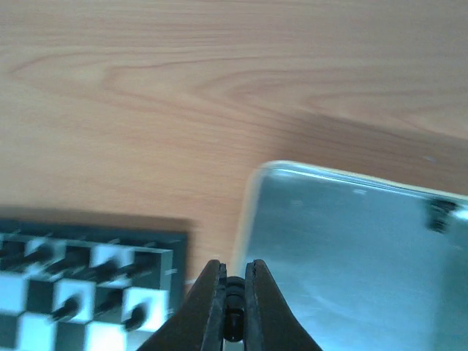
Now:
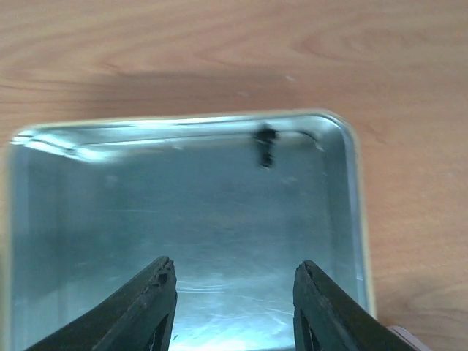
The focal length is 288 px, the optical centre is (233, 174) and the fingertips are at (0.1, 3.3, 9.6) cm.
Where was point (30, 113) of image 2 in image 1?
[241, 130]
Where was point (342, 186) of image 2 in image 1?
out of view
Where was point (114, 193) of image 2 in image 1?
[296, 215]
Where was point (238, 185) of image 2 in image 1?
[404, 239]
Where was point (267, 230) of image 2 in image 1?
[420, 285]
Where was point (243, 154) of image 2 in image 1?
[415, 214]
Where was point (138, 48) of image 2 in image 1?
[340, 95]
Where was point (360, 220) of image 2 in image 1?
out of view
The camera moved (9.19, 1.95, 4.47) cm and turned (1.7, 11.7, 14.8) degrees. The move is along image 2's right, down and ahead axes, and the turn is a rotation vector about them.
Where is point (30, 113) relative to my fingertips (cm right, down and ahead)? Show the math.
Same point in image 1: (241, 130)
Lens distortion: small
Without the rotation = (241, 130) rotated by (-1.7, -11.7, -14.8) degrees = (172, 145)
Disparity in x = 172 − 30 = 142 px
Pixels from centre = 172 − 233 = -61 px
Depth = (focal length × move right − pixels from centre × move ahead) ÷ disparity = (288 × 9.19 − (-61) × 4.47) ÷ 142 = (2646.72 − (-272.67)) ÷ 142 = 2919.39 ÷ 142 = 20.6 cm
Right of the camera ≈ -14.8 cm
Down from the camera ≈ -4.4 cm
From the fingertips = (right, down, depth) − fingertips = (-14.8, -4.4, 20.6) − (0.1, 3.3, 9.6) = (-14.9, -7.7, 11.0) cm
Between the fingers? no
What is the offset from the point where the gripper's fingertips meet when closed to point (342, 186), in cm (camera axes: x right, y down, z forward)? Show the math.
Same point in image 1: out of view, so can't triangulate
Depth ≈ 17.3 cm
Right of the camera = (x − centre x) × depth ÷ focal length = (342 − 233) × 17.3 ÷ 288 = 6.5 cm
Down from the camera = (y − centre y) × depth ÷ focal length = (186 − 174) × 17.3 ÷ 288 = 0.7 cm
From the fingertips = (right, down, depth) − fingertips = (6.5, 0.7, 17.3) − (0.1, 3.3, 9.6) = (6.4, -2.6, 7.7) cm
Between the fingers? no
